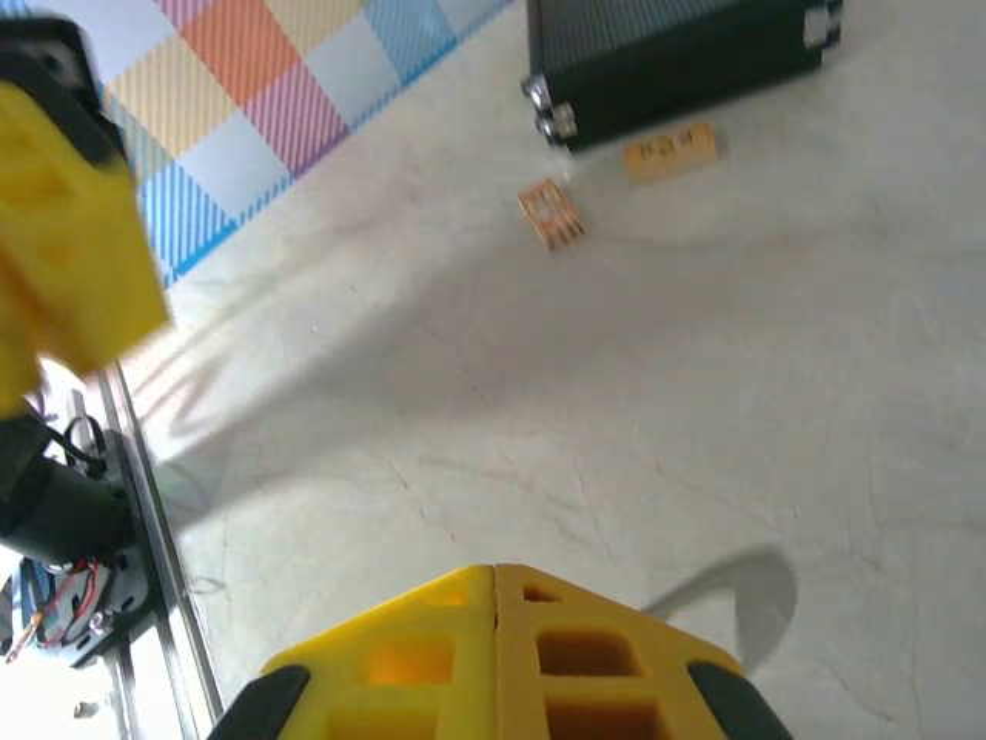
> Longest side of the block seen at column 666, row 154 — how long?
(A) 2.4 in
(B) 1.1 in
A
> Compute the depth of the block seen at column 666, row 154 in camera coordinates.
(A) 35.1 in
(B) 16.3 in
B
